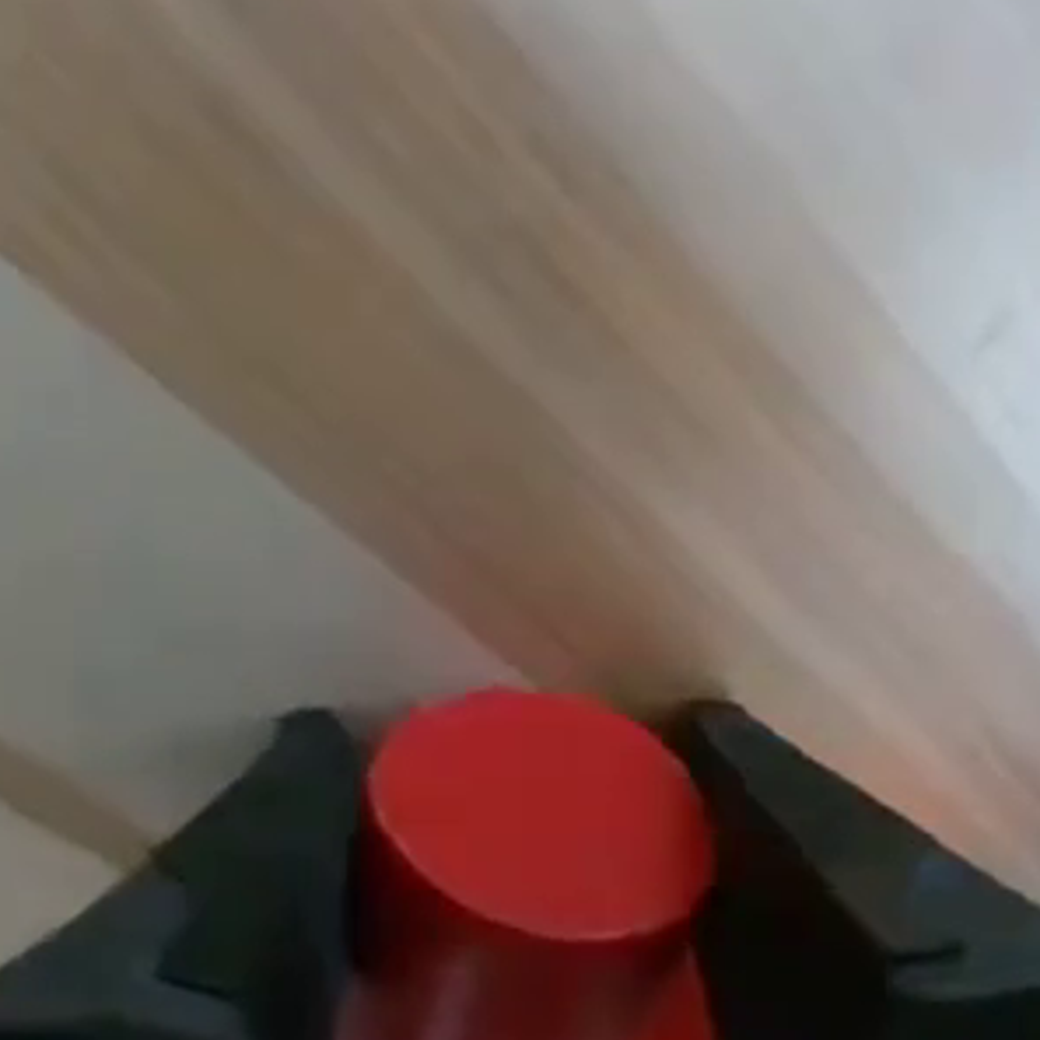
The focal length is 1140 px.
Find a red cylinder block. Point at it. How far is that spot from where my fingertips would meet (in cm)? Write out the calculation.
Where the fingertips would meet: at (483, 764), depth: about 10.9 cm
Red cylinder block: at (527, 838), depth: about 8.5 cm
Ahead = object depth - fingertip depth = 8.5 - 10.9 = -2.4 cm
Right of the fingertips: about 0.1 cm
Down from the fingertips: about 0.2 cm
Total distance = sqrt(ahead^2 + right^2 + down^2) = sqrt((-2.4)^2 + 0.1^2 + 0.2^2) = 2.4 cm
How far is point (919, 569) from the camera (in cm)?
10.5
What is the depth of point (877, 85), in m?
0.081
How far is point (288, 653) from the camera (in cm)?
10.3
